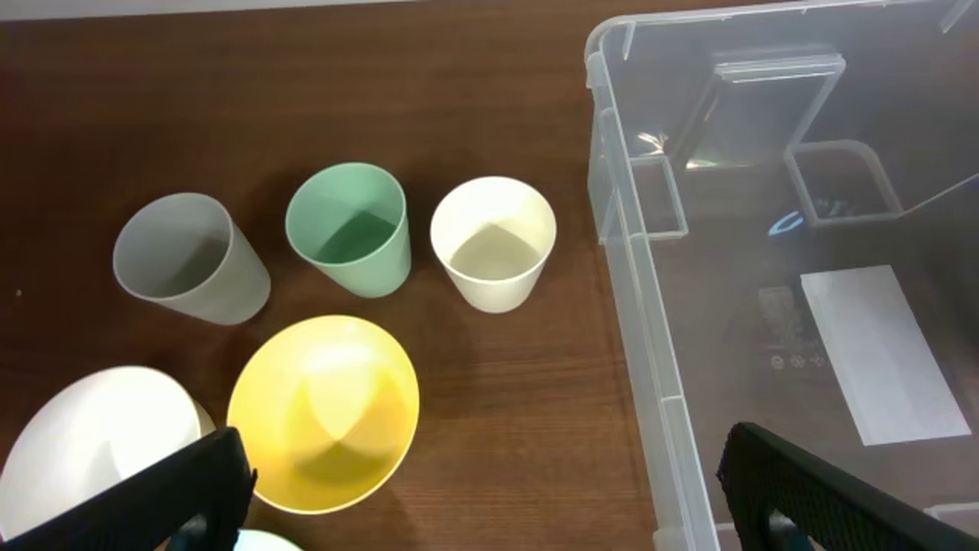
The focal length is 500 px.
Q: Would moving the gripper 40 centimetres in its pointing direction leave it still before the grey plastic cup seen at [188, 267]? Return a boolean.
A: False
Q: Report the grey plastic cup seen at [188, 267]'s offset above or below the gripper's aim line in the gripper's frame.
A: Move 0.080 metres down.
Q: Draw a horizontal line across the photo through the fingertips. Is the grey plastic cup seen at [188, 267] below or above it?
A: In the photo, the grey plastic cup seen at [188, 267] is above the fingertips.
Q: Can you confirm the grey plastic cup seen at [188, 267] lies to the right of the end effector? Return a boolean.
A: False
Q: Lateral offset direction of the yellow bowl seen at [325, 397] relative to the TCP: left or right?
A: Left, no doubt.
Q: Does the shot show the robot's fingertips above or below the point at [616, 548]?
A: In the shot, the robot's fingertips are above the point at [616, 548].
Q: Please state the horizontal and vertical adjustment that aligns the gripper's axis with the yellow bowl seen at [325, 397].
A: Shift 0.118 metres left and 0.158 metres down.
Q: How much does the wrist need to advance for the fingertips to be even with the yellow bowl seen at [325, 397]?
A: Around 0.206 metres forward.
